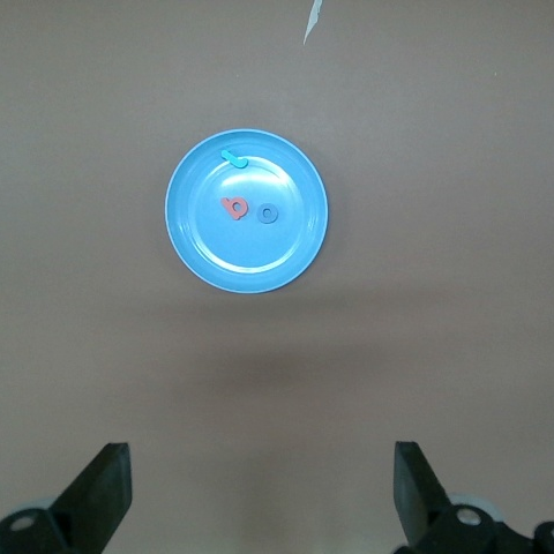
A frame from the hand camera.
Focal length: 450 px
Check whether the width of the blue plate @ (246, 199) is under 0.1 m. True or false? false
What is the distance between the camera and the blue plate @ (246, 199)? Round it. 0.56 m
